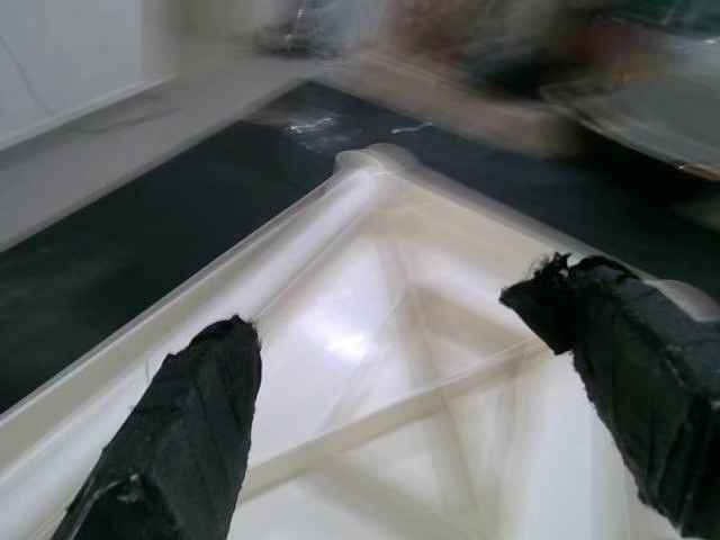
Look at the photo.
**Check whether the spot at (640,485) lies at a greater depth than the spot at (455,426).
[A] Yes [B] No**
[B]

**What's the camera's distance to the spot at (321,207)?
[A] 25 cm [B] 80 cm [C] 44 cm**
[C]

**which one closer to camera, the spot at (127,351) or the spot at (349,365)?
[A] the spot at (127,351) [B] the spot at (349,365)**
[A]

